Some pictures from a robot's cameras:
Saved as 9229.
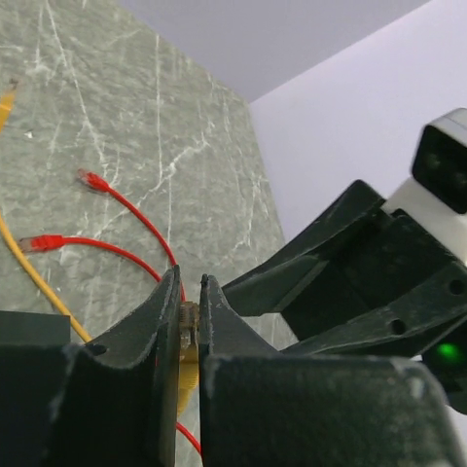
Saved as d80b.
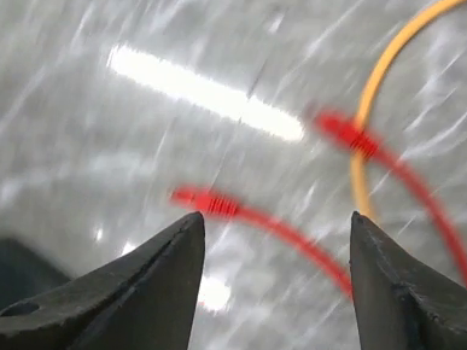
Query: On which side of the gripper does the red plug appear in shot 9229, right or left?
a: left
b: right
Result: a
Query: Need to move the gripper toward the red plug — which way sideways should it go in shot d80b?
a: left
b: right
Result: b
